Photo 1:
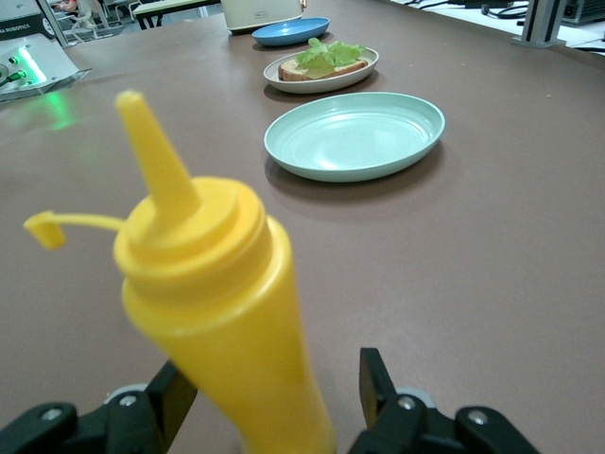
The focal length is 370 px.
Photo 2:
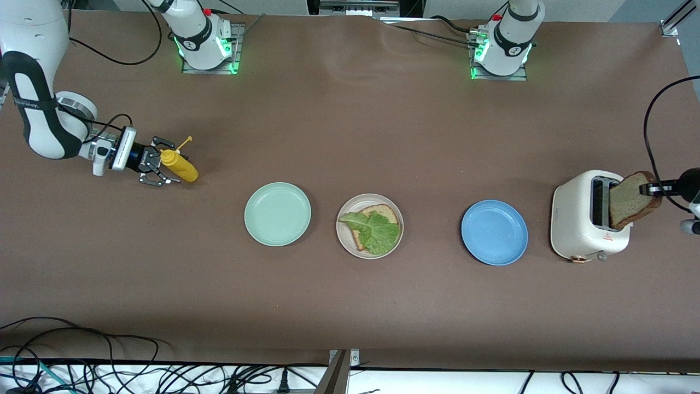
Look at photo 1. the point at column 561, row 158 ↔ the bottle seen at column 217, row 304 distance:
0.385 metres
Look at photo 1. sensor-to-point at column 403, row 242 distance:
0.291 metres
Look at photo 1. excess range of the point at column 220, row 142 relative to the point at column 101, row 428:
0.394 metres
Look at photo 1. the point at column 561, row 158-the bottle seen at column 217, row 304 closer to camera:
the bottle seen at column 217, row 304
